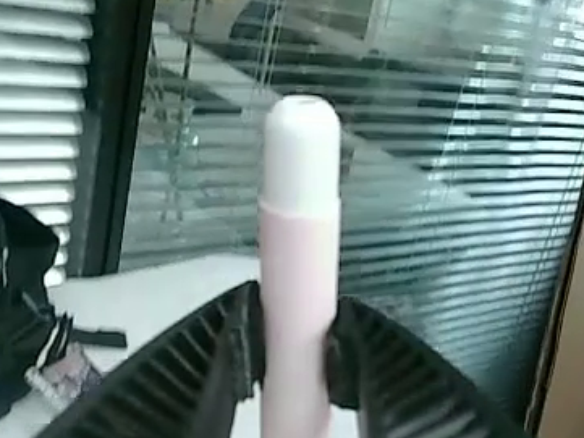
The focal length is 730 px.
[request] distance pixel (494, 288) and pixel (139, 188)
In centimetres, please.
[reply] 72.5 cm
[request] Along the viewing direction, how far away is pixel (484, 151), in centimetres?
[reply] 112.8 cm
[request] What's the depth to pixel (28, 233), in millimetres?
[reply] 532 mm
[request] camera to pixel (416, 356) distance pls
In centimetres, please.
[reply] 11.7 cm
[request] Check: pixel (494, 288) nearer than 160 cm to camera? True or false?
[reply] true
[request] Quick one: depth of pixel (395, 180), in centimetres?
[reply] 104.6 cm
